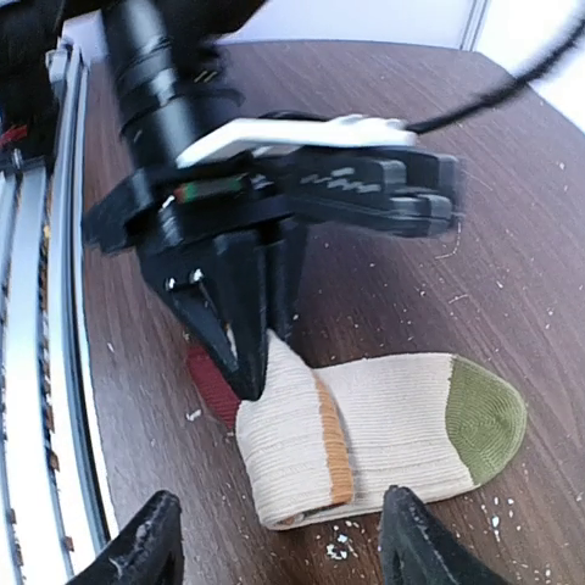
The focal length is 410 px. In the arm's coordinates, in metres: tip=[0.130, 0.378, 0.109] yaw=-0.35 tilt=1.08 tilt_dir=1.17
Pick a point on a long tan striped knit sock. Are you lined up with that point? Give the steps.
Long tan striped knit sock: pixel (425, 423)
Spot straight below the gripper: (265, 538)
Error right in the picture ≈ 0.080 m
Error up in the picture ≈ 0.052 m
Picture right, in the arm's axes = (cos(yaw), sin(yaw)) = (cos(-0.35), sin(-0.35)) = (0.939, -0.343)
Picture up, in the arm's axes = (-sin(yaw), cos(yaw)) = (0.343, 0.939)
Move = error right * picture right + error up * picture up = 0.080 * (0.939, -0.343) + 0.052 * (0.343, 0.939) = (0.093, 0.021) m
Target = tip + move = (0.130, 0.378) + (0.093, 0.021) = (0.223, 0.399) m
Distance to move = sqrt(0.093^2 + 0.021^2) = 0.095 m
Lined up (within 0.02 m)? 0.095 >= 0.02, so no
